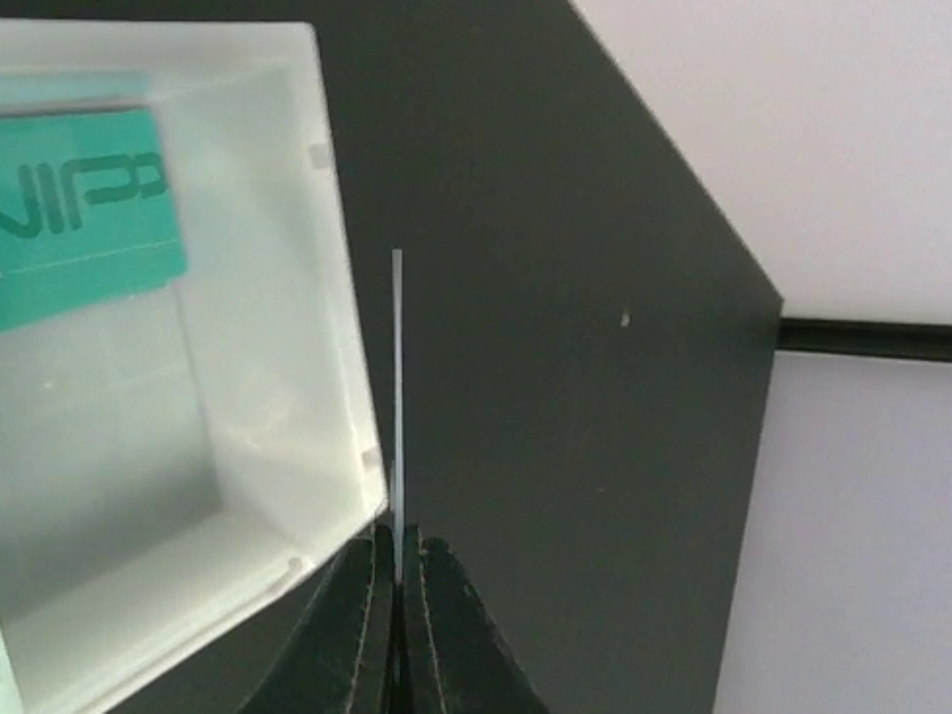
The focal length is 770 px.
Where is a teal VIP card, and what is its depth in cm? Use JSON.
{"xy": [20, 221], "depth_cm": 21.3}
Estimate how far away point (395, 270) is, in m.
0.344
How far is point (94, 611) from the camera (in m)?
0.225
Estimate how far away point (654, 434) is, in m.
0.549
